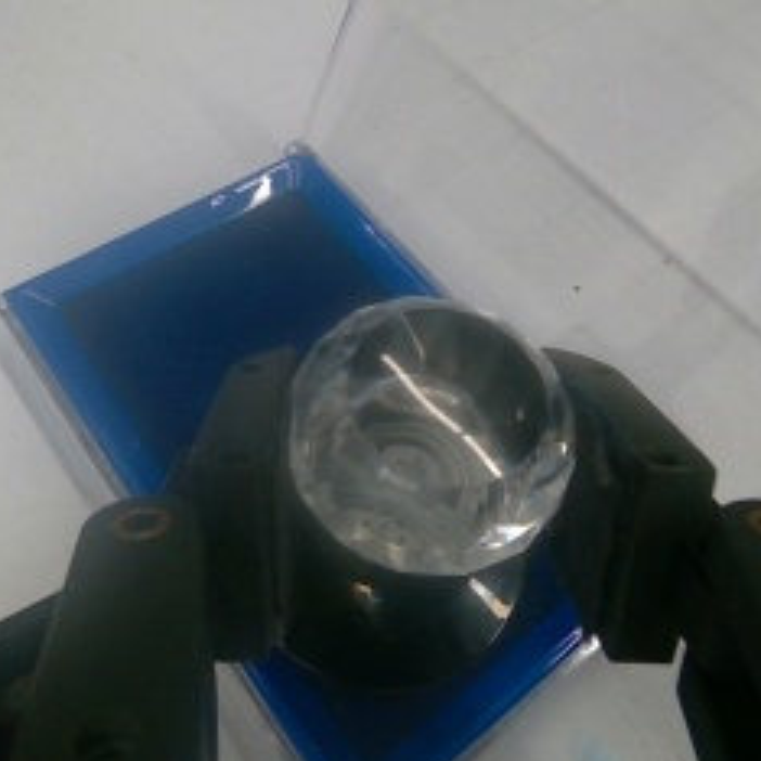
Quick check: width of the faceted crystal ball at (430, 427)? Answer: 0.034 metres
